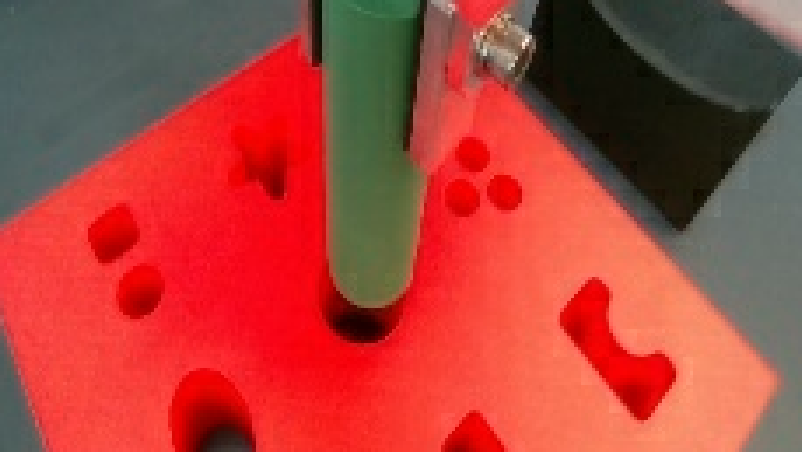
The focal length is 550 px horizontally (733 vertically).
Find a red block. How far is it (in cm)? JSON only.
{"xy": [295, 376], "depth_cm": 20.3}
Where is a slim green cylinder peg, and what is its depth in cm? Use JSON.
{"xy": [376, 110], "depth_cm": 13.4}
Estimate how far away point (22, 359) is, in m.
0.202
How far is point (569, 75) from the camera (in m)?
0.319
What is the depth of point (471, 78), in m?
0.116
